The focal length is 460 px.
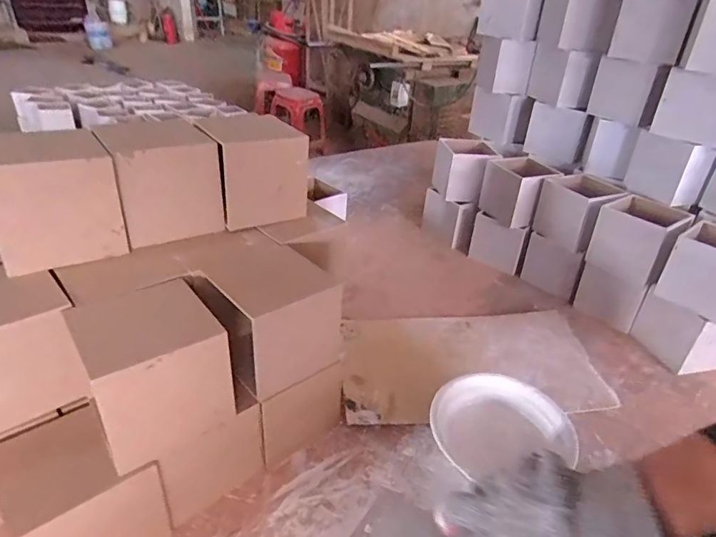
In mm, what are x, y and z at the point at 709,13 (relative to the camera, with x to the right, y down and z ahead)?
(500, -363, 623)

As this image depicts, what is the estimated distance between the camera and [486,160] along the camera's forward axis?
0.958 m

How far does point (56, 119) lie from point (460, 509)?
226.3 centimetres

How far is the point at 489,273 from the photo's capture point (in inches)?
38.24

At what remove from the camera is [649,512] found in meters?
0.300

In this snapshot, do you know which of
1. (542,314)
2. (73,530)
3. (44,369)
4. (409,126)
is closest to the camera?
(73,530)

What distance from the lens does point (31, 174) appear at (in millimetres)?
454

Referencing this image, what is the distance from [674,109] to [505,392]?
57.2 centimetres

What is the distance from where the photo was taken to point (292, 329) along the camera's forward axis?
495 millimetres

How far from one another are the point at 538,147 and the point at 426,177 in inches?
17.48

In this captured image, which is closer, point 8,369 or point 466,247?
point 8,369

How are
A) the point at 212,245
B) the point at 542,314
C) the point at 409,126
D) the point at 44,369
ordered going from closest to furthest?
the point at 44,369 < the point at 212,245 < the point at 542,314 < the point at 409,126

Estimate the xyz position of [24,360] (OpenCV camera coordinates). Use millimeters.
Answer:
(-301, 83, 443)

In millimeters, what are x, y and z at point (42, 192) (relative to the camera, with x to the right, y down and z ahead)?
(-299, -73, 465)

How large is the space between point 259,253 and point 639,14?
70.0 centimetres

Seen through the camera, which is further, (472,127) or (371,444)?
(472,127)

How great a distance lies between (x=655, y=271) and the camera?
73.3 cm

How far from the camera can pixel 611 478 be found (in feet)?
1.055

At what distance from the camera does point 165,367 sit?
408 millimetres

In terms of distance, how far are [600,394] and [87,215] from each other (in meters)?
0.704

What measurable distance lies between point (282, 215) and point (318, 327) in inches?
7.47

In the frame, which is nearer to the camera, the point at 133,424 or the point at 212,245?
the point at 133,424

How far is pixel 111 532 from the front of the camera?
438mm
